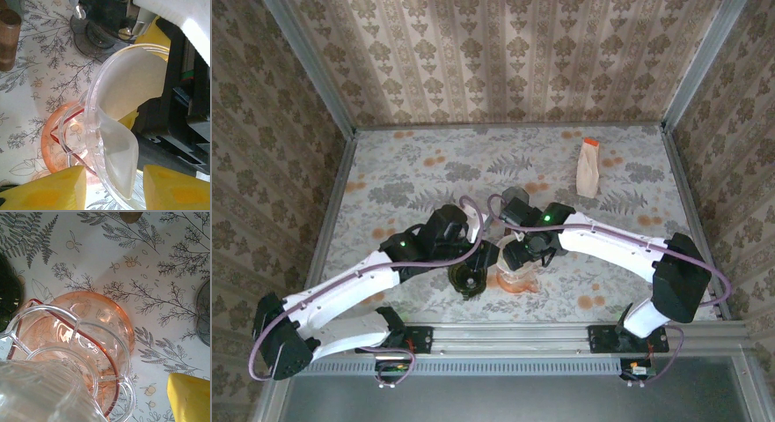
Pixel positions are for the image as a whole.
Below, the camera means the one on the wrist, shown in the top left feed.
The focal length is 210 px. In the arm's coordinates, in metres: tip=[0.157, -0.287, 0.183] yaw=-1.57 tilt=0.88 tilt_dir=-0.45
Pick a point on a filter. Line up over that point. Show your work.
Filter: pixel (130, 83)
Where the gripper would land: (108, 173)
Offset right in the image ≈ 0.023 m
Offset up in the image ≈ 0.056 m
Image right, in the arm's axes = (cos(yaw), sin(yaw)) = (cos(-1.57), sin(-1.57)) = (0.001, -1.000)
Image up, in the arm's axes = (-sin(yaw), cos(yaw)) = (1.000, 0.001)
Move = offset right × image right + offset up × image up = 0.023 × (0.001, -1.000) + 0.056 × (1.000, 0.001) = (0.056, -0.023) m
New position = tip + move = (0.157, -0.287) + (0.056, -0.023) = (0.213, -0.310) m
Distance to move = √(0.056² + (-0.023)²) = 0.061 m
Already lined up (within 0.02 m)? 0.061 ≥ 0.02, so no
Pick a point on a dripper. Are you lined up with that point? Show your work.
Dripper: pixel (91, 107)
Where the gripper would land: (108, 173)
Offset right in the image ≈ -0.009 m
Offset up in the image ≈ 0.033 m
Image right, in the arm's axes = (cos(yaw), sin(yaw)) = (cos(-1.57), sin(-1.57)) = (0.001, -1.000)
Image up, in the arm's axes = (-sin(yaw), cos(yaw)) = (1.000, 0.001)
Move = offset right × image right + offset up × image up = -0.009 × (0.001, -1.000) + 0.033 × (1.000, 0.001) = (0.033, 0.009) m
New position = tip + move = (0.157, -0.287) + (0.033, 0.009) = (0.190, -0.278) m
Distance to move = √(0.033² + 0.009²) = 0.034 m
Lined up (within 0.02 m)? 0.034 ≥ 0.02, so no
